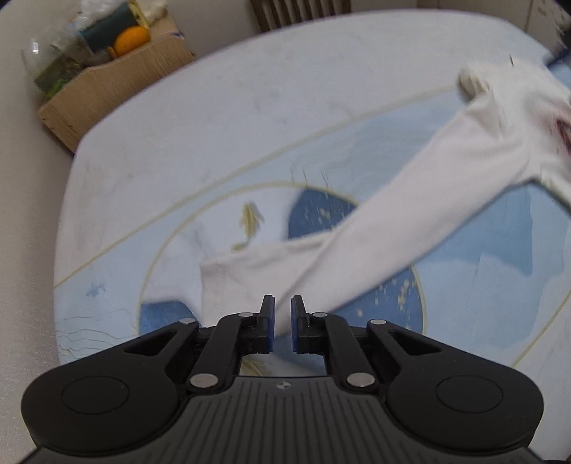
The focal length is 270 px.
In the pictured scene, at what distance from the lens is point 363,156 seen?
24.4 cm

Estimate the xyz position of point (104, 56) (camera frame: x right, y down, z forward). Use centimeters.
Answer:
(-38.5, -39.3, 37.6)

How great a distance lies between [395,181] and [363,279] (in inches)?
3.71

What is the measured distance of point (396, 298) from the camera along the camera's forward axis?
0.600ft

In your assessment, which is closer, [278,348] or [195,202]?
[278,348]

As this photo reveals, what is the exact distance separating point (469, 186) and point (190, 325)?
0.798ft

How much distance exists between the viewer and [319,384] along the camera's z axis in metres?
0.06

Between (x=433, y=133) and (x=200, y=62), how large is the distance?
15.87 inches

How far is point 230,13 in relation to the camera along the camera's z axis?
0.77 m

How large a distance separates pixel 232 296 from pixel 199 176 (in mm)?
137

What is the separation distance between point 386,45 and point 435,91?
14.3 cm

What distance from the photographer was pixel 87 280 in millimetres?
246

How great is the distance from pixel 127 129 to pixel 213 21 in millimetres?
813

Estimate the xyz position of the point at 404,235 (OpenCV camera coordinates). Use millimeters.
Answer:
(92, -3, 194)

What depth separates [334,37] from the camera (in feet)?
1.17

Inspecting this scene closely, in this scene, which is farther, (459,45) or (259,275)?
(459,45)

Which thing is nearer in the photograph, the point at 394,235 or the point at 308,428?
the point at 308,428

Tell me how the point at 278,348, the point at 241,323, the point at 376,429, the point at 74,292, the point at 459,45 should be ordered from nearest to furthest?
the point at 376,429 → the point at 241,323 → the point at 278,348 → the point at 74,292 → the point at 459,45

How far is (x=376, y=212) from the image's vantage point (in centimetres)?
20.3

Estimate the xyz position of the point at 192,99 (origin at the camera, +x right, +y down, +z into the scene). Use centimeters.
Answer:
(-13.4, -20.4, 33.8)

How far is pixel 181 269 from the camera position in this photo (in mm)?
229

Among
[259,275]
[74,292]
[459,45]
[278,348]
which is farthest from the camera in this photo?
[459,45]

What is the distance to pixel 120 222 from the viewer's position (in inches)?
10.57
